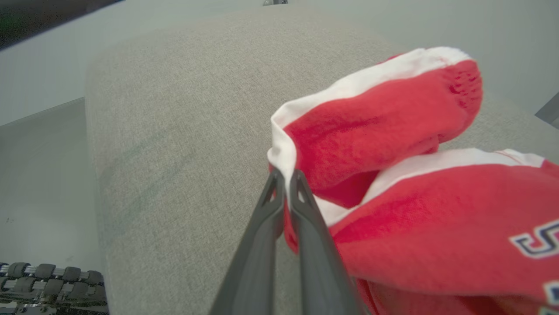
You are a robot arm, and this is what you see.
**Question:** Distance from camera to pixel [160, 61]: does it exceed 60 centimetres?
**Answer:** No

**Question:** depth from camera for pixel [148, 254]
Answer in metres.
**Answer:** 0.158 metres

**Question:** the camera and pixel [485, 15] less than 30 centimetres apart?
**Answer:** No

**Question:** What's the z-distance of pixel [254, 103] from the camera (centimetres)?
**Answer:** 23.9 centimetres

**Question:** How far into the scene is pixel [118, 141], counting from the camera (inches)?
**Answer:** 9.1 inches

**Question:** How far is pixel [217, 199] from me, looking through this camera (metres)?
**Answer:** 0.173 metres

